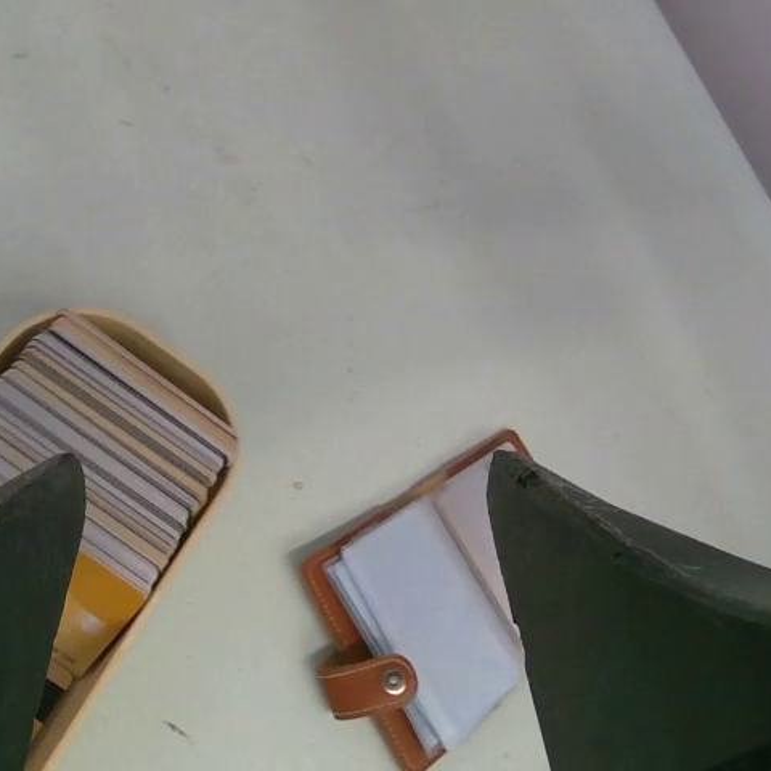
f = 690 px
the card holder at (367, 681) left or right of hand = right
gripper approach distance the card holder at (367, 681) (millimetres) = 6
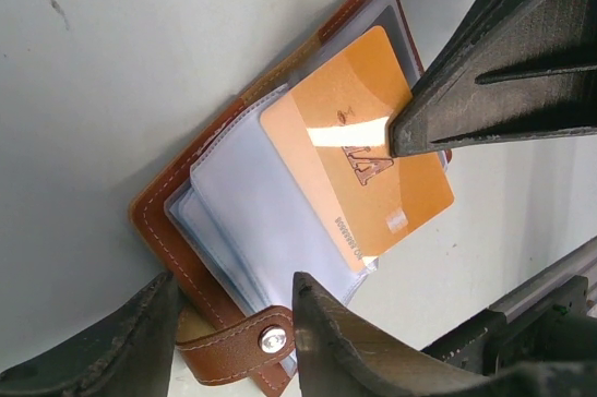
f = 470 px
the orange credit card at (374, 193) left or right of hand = right
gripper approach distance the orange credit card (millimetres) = 47
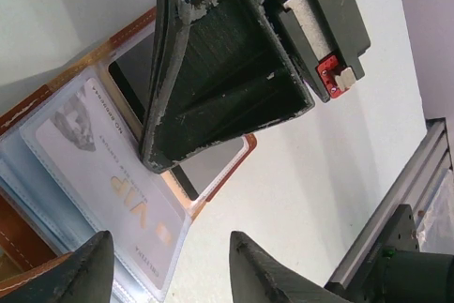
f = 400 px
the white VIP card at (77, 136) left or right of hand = left
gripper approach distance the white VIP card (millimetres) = 43
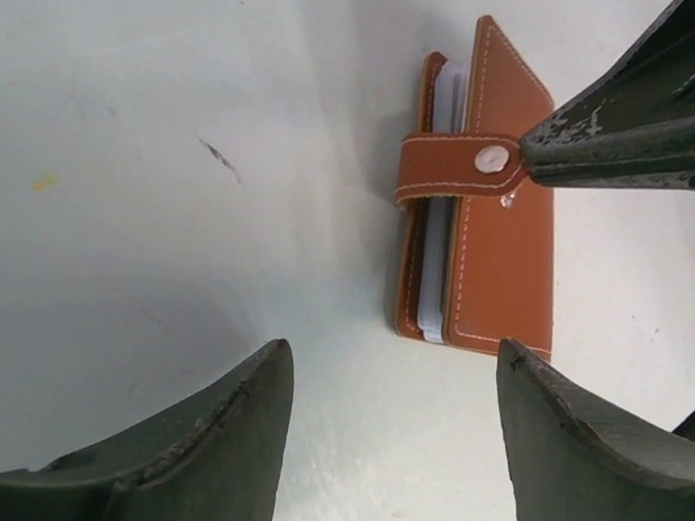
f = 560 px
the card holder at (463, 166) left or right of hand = right
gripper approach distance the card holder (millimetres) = 45
